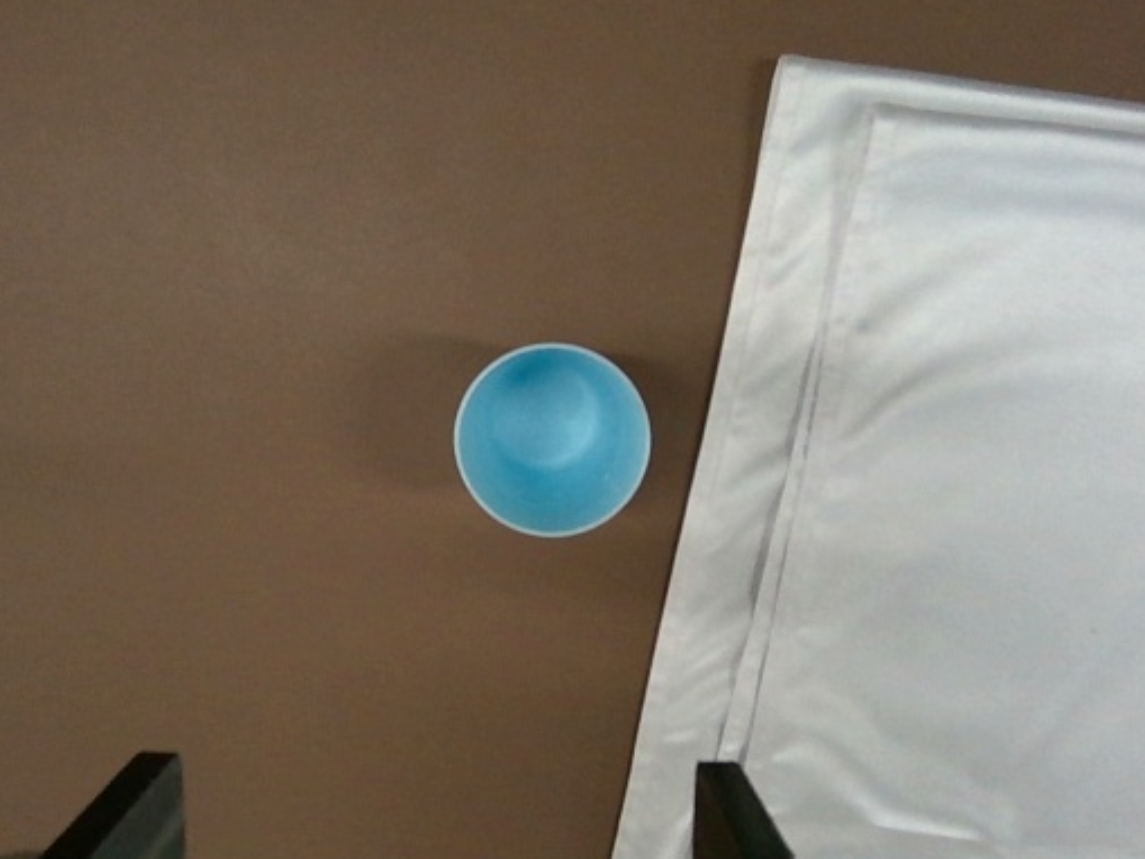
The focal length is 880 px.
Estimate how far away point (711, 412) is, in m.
0.42
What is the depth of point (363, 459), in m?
0.43
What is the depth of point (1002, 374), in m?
0.41
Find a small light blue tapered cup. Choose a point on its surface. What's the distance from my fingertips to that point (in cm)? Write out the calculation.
Where the fingertips would meet: pixel (440, 800), depth: about 16.4 cm
Small light blue tapered cup: pixel (550, 432), depth: about 42.1 cm
Ahead = object depth - fingertip depth = 42.1 - 16.4 = 25.7 cm
Right of the fingertips: about 3.7 cm
Down from the fingertips: about -8.0 cm
Total distance = sqrt(ahead^2 + right^2 + down^2) = sqrt(25.7^2 + 3.7^2 + (-8.0)^2) = 27.2 cm
